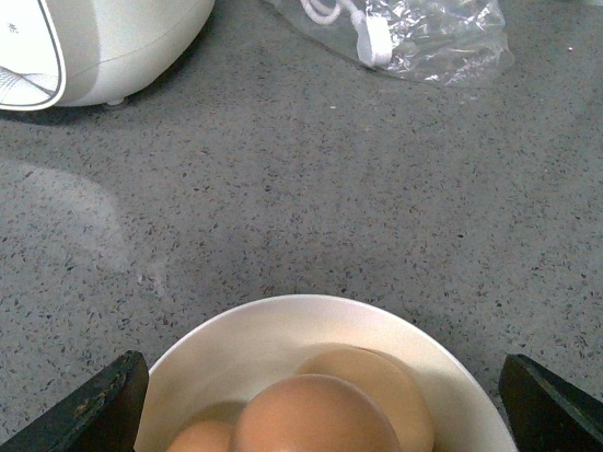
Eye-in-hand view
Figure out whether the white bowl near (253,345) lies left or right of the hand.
Left.
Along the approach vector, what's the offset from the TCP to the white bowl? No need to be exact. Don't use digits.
Four centimetres.
